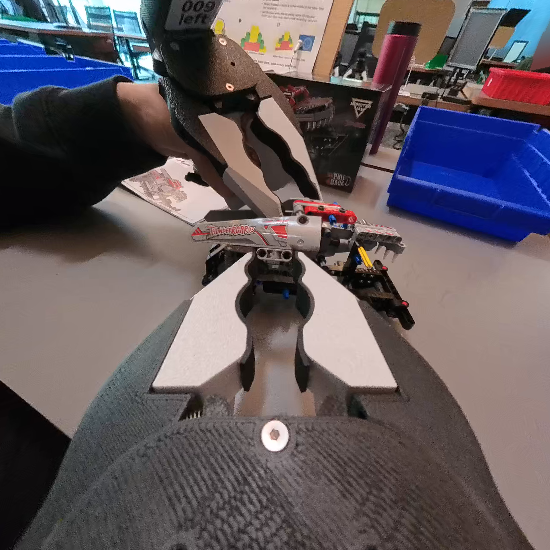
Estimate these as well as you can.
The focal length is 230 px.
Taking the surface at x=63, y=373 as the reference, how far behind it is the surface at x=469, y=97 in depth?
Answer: 1.16 metres
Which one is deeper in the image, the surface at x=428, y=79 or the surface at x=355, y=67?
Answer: the surface at x=428, y=79
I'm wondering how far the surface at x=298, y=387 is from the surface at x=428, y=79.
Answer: 4.14 metres
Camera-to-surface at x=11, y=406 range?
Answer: 0.19 metres
